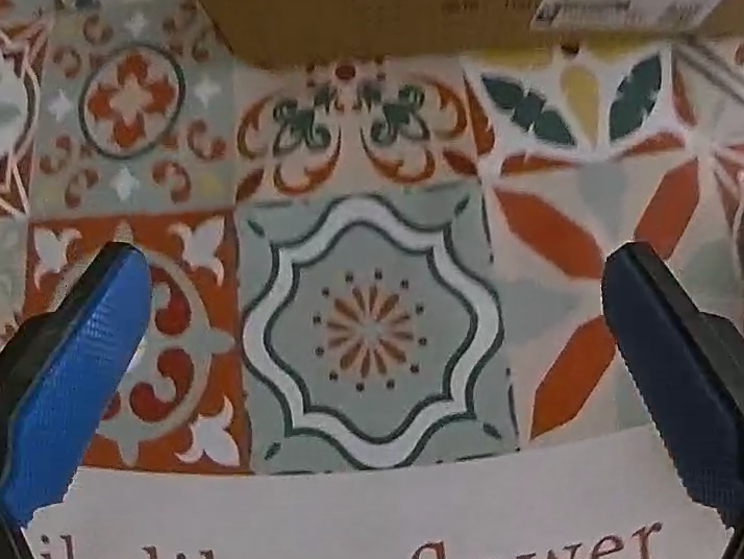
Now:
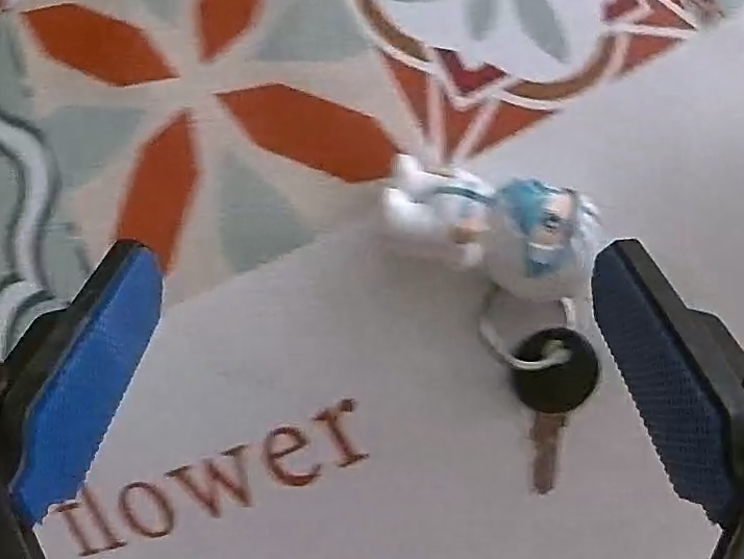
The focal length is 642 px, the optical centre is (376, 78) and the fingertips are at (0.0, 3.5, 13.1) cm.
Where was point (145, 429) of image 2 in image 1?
[510, 523]
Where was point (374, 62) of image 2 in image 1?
[740, 305]
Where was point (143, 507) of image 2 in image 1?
out of view
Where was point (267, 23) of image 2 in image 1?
[680, 259]
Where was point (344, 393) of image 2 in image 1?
[657, 519]
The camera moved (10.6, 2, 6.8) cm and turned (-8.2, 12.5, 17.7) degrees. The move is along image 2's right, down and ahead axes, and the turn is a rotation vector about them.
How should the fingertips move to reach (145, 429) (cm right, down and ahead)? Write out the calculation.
Same point in image 1: (510, 523)
Lens distortion: too large to triangulate
Estimated depth ≈ 14.0 cm
Right of the camera ≈ -6.0 cm
Down from the camera ≈ 9.0 cm
From the fingertips = (right, down, depth) - fingertips = (-6.0, 9.0, 14.0) - (0.0, 3.5, 13.1) = (-6.0, 5.5, 0.9) cm
Would closing now pinch that exact spot? no
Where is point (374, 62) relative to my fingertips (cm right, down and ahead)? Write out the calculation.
Same point in image 1: (740, 305)
Lens distortion: too large to triangulate
Estimated depth ≈ 17.2 cm
Right of the camera = (x - centre x) · depth / focal length = (374 - 376) · 17.2 / 642 = -0.1 cm
Down from the camera = (y - centre y) · depth / focal length = (62 - 78) · 17.2 / 642 = -0.4 cm
From the fingertips = (right, down, depth) - fingertips = (-0.1, -0.4, 17.2) - (0.0, 3.5, 13.1) = (-0.1, -3.9, 4.1) cm
Would closing now pinch that exact spot? no
